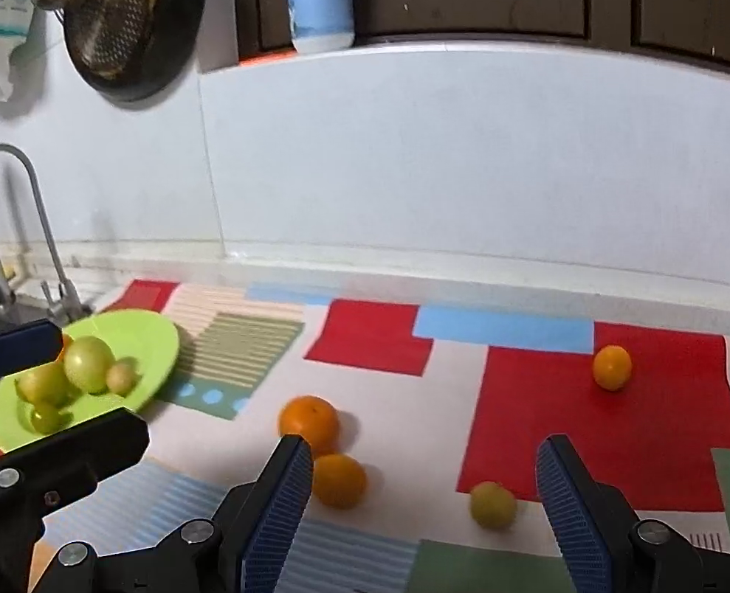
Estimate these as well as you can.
<question>How far does pixel column 227, row 122 lie from the point of view of this shot? Roughly is fine.</question>
<answer>421 millimeters.</answer>
<question>In this picture, how far from the camera is the patchwork mat at pixel column 492, row 585? Roughly is fine.</question>
<answer>191 millimeters.</answer>
<question>Say whether the green plate at pixel column 151, row 351 sits closer to the lens than the sink tap at pixel column 43, row 215 does. (yes/no)</question>
<answer>Yes.</answer>
<question>Given the yellow-green fruit at pixel column 492, row 502 and pixel column 346, row 434, return the one closer to the camera.</question>
<answer>The yellow-green fruit at pixel column 492, row 502.</answer>
<question>Looking at this photo, is pixel column 73, row 68 farther from the camera than pixel column 88, row 342? (yes/no)</question>
<answer>Yes.</answer>
<question>Pixel column 324, row 77 is how far from the camera? Roughly is fine.</question>
<answer>368 millimeters.</answer>
<question>Pixel column 184, row 43 — depth? Roughly is fine.</question>
<answer>379 millimeters.</answer>
<question>Say the depth of pixel column 498, row 558. Roughly is fine.</question>
<answer>205 millimeters.</answer>
